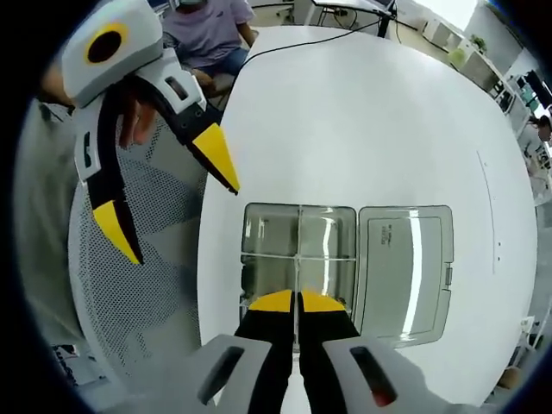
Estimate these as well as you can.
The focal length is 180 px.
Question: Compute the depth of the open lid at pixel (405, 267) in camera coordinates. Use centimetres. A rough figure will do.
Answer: Roughly 17 centimetres

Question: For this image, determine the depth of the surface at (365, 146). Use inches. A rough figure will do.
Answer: Roughly 10 inches

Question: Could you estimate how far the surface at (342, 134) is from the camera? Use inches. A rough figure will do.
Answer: Roughly 10 inches

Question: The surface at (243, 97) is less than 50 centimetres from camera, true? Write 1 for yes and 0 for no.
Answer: 1

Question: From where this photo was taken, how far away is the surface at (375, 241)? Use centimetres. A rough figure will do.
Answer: Roughly 18 centimetres

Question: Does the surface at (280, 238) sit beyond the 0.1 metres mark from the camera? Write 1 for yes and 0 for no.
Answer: 1

